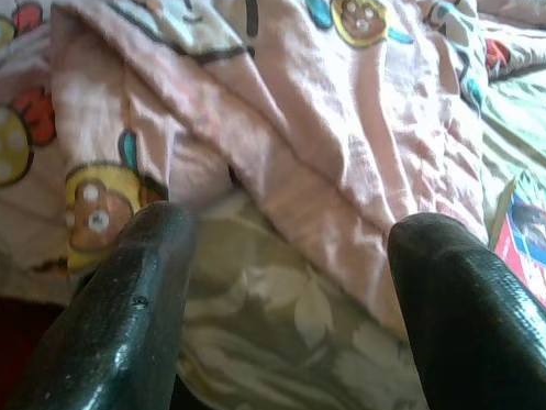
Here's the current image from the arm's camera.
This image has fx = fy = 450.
I want to know how far the hanging blanket located at (270, 97) is from the camera. No need to be exact.
=> 0.36 meters
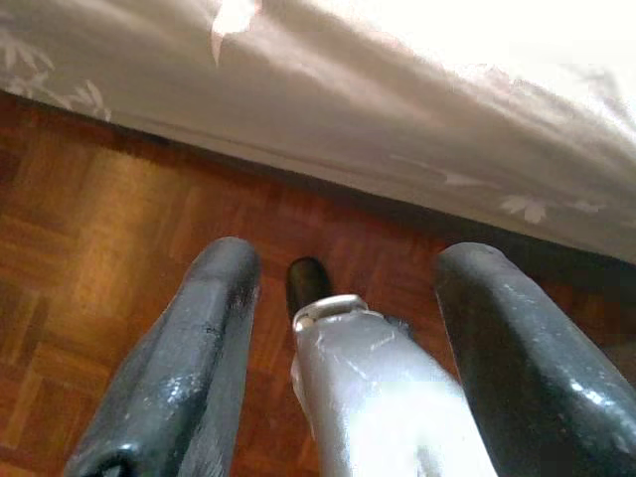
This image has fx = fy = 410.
I want to know how far the wooden floor located at (90, 258) is from the camera. No need to be exact.
=> 0.67 meters
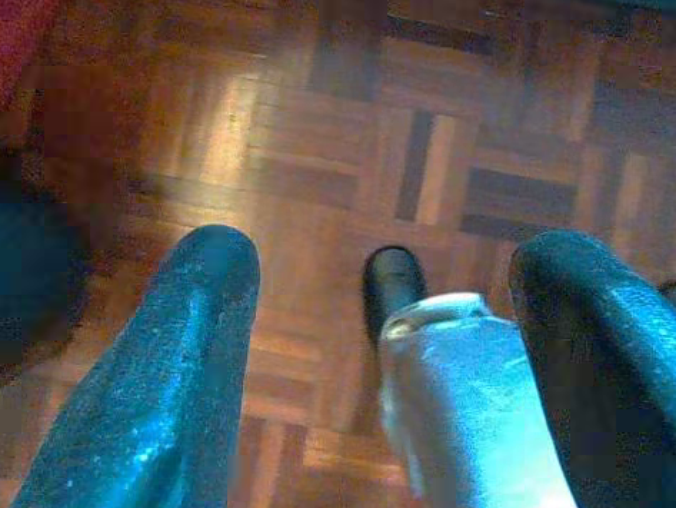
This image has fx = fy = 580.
I want to know how far the surface at (628, 417) is from the camera. No need to be exact.
=> 0.07 meters
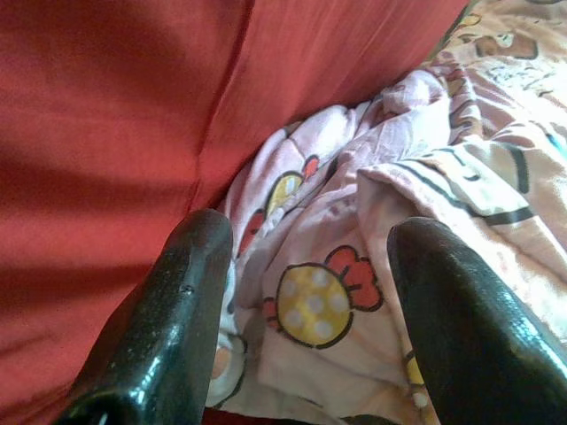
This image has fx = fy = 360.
I want to know how far the blanket located at (355, 220) is from the camera. No need to be exact.
=> 0.32 meters
